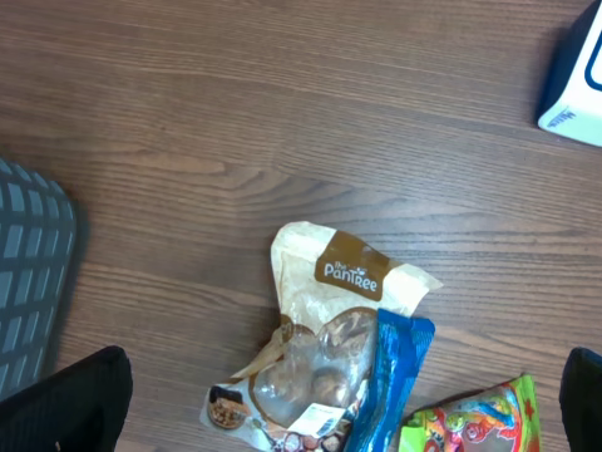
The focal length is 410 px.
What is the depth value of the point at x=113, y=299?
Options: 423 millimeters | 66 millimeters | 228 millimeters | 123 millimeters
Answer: 423 millimeters
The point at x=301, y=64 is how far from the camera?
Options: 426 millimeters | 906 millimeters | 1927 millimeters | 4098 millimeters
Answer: 426 millimeters
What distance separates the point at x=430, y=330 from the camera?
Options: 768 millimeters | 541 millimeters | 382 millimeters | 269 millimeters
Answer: 382 millimeters
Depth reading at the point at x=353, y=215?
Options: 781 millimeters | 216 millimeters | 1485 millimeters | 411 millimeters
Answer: 411 millimeters
